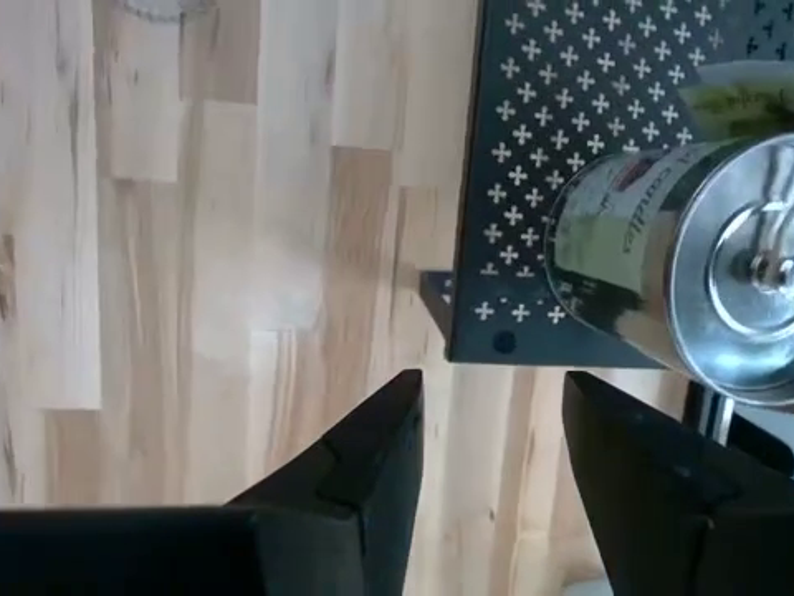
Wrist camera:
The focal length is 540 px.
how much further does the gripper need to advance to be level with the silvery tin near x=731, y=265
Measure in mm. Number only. 41
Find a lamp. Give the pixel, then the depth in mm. not in view
